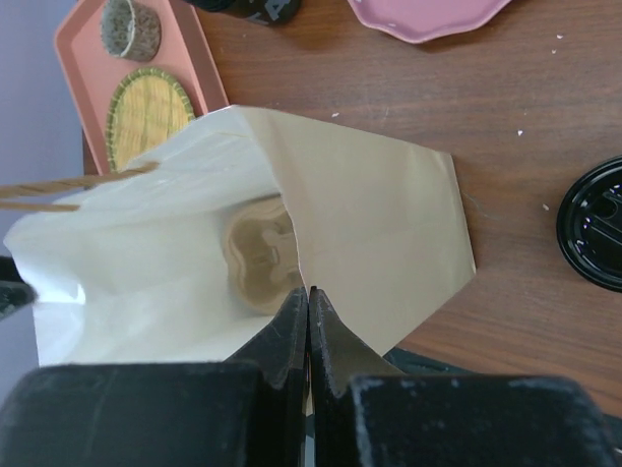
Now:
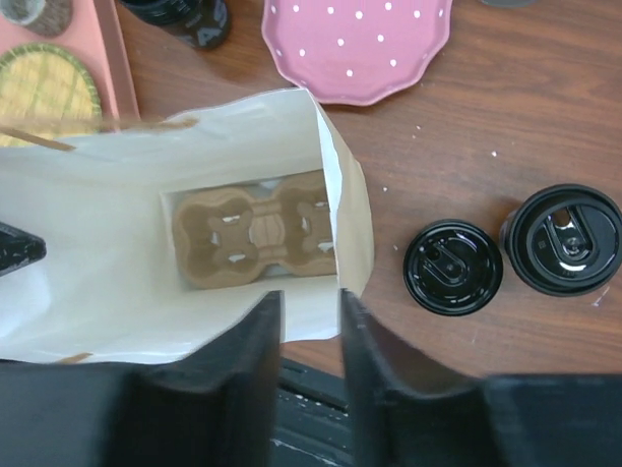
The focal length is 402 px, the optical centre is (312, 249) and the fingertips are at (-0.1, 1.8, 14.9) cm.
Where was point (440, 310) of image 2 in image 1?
out of view
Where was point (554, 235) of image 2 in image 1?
out of view
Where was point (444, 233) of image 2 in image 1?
[618, 176]
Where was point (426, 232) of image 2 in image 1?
[587, 179]
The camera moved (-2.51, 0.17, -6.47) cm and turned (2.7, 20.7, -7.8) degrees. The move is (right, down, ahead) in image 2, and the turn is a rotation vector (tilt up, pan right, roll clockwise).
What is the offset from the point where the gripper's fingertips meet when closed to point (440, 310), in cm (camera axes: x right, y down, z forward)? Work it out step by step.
Same point in image 1: out of view, so can't triangulate
Estimated depth ≈ 37.6 cm
Right of the camera = (x − centre x) × depth ÷ focal length = (440 − 312) × 37.6 ÷ 402 = 12.0 cm
Down from the camera = (y − centre y) × depth ÷ focal length = (310 − 249) × 37.6 ÷ 402 = 5.7 cm
From the fingertips = (right, down, depth) − fingertips = (12.0, 5.7, 37.6) − (-0.1, 1.8, 14.9) = (12.1, 3.9, 22.7) cm
If I closed now, would that point be between the fingertips? no
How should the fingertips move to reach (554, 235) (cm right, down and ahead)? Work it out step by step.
Same point in image 1: out of view, so can't triangulate
Estimated depth ≈ 31.0 cm
Right of the camera ≈ 18.9 cm
Down from the camera ≈ -1.1 cm
From the fingertips = (right, down, depth) − fingertips = (18.9, -1.1, 31.0) − (-0.1, 1.8, 14.9) = (19.0, -2.9, 16.1) cm
If I closed now, would that point be between the fingertips? no
